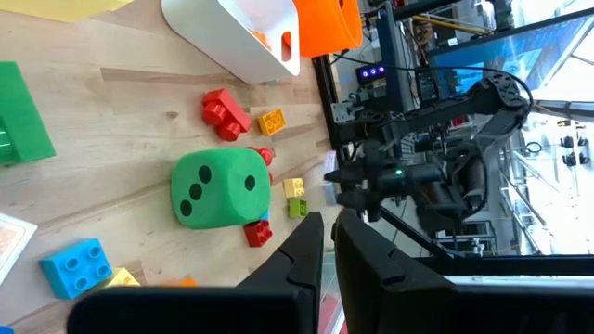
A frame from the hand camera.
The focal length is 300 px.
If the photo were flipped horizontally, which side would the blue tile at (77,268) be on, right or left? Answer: right
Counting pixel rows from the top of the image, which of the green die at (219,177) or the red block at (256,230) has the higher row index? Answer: the red block
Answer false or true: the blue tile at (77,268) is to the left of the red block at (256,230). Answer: true
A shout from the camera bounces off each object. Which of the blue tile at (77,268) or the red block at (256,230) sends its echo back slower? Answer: the red block
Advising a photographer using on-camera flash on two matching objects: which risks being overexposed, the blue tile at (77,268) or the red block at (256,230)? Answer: the blue tile
